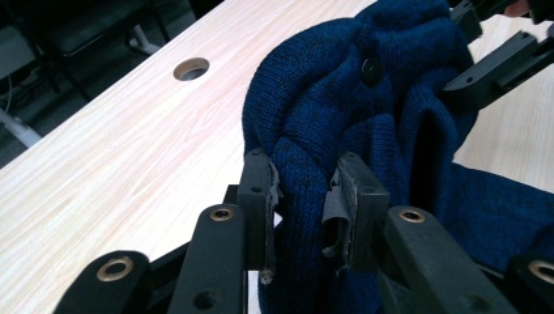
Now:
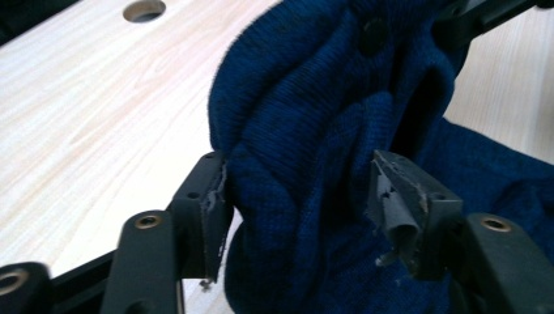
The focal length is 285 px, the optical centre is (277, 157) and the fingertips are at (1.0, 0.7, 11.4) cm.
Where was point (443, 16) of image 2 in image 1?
[456, 85]
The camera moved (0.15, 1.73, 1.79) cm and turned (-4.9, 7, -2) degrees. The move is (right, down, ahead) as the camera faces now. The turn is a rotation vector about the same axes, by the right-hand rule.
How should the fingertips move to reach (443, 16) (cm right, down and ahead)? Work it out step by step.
Same point in image 1: (456, 85)
Lens distortion: small
Corrected for the turn = (456, 85) rotated by (4.9, -7, 2) degrees = (417, 70)
Shift in y = 70 - 16 = 54 px
Pixels from centre = 70 - 157 = -87 px
Depth = (focal length · move down - pixels from centre · move ahead) / shift = (285 · 1.73 - (-87) · 1.79) / 54 = (493.05 - (-155.73)) / 54 = 648.78 / 54 = 12.0 cm
Right of the camera = (x - centre x) · depth / focal length = (443 - 277) · 12.0 / 285 = 7.0 cm
Down from the camera = (y - centre y) · depth / focal length = (16 - 157) · 12.0 / 285 = -5.9 cm
From the fingertips = (right, down, depth) - fingertips = (7.0, -5.9, 12.0) - (1.0, 0.7, 11.4) = (6.0, -6.6, 0.6) cm
Between the fingers? no
